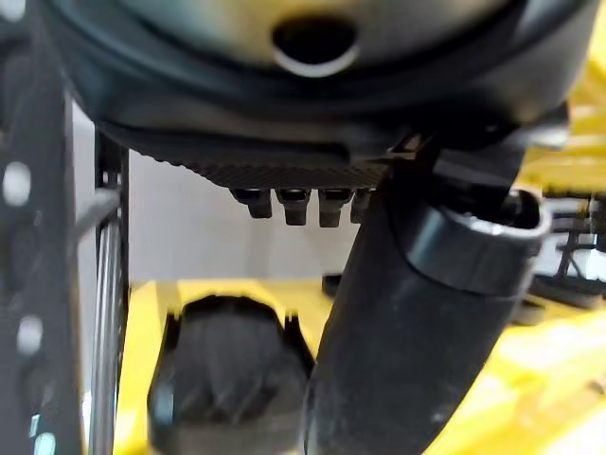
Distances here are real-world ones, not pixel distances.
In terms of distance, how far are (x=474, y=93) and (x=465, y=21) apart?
1.0 cm

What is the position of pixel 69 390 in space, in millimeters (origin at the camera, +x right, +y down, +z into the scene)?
(-118, 71, 137)

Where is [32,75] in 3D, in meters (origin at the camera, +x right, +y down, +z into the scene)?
(-0.109, -0.063, 0.108)

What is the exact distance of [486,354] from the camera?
0.06m

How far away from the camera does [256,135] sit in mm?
57

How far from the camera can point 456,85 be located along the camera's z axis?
46 millimetres

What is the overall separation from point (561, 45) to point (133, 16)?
63 mm

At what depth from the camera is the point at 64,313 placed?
0.13 m

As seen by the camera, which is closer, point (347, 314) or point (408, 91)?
point (408, 91)

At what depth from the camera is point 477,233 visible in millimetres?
54

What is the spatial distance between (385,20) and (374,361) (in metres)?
0.07

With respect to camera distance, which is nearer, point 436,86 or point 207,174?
point 436,86

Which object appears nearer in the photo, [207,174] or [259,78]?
[259,78]

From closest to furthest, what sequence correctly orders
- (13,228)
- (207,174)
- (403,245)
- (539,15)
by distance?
(539,15) → (403,245) → (207,174) → (13,228)

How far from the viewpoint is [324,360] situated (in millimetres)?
82

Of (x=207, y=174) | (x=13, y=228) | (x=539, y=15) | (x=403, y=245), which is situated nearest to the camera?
(x=539, y=15)

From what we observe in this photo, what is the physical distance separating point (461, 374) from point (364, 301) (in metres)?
0.03

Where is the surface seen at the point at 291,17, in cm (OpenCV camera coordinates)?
(-0.4, -3.2, 4.1)

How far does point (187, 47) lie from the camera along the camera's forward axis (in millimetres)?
44

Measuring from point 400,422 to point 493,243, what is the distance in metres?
0.05

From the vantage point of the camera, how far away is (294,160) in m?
0.06

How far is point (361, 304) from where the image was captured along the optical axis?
6.9cm
